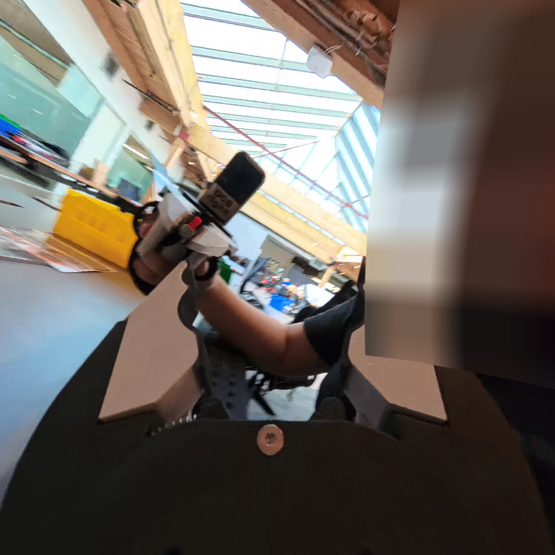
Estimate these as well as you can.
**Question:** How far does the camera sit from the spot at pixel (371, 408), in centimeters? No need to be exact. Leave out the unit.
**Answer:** 6

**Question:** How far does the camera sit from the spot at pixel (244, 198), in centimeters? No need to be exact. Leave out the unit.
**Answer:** 29

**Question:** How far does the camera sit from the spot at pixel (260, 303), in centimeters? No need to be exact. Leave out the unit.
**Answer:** 297

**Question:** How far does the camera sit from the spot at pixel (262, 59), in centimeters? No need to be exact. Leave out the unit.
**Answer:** 471

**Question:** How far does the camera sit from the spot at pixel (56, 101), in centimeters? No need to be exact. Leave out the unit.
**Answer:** 416

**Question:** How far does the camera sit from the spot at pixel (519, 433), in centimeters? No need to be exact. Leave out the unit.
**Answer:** 18

